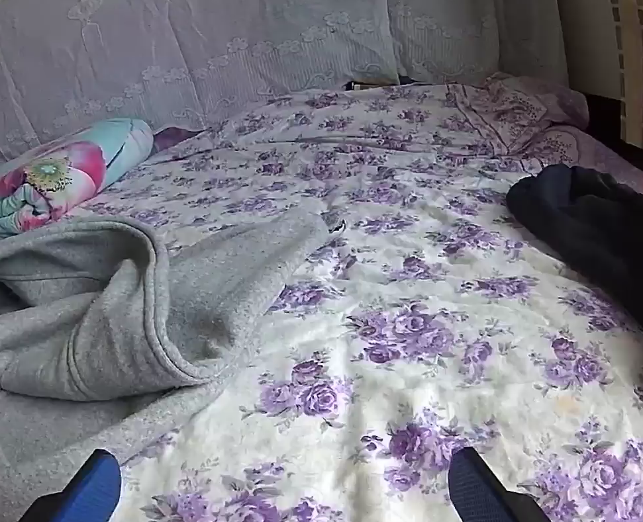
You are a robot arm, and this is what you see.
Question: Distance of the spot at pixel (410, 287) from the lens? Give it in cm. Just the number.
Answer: 30.5

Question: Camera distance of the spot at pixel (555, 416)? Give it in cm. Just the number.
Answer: 17.2

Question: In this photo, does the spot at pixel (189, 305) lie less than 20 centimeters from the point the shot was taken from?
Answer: nope

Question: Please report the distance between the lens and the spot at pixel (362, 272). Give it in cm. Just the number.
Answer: 33.0

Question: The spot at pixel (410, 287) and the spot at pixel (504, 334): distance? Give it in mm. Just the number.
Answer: 86

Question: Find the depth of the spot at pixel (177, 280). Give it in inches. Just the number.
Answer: 10.7

